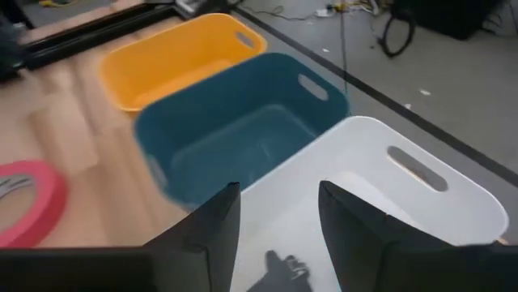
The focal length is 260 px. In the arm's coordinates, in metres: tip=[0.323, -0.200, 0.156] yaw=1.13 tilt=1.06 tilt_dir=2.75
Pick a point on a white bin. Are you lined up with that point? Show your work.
White bin: pixel (457, 212)
Going straight down, the gripper lands at: (282, 285)
Offset right in the image ≈ 0.140 m
Offset up in the image ≈ 0.037 m
Image right, in the arm's axes = (cos(yaw), sin(yaw)) = (cos(1.13), sin(1.13)) = (0.427, 0.904)
Image up, in the arm's axes = (-sin(yaw), cos(yaw)) = (-0.904, 0.427)
Move = offset right × image right + offset up × image up = 0.140 × (0.427, 0.904) + 0.037 × (-0.904, 0.427) = (0.026, 0.142) m
Target = tip + move = (0.323, -0.200) + (0.026, 0.142) = (0.349, -0.058) m
Length of the move = √(0.026² + 0.142²) = 0.144 m
Lined up (within 0.02 m)? 0.144 ≥ 0.02, so no
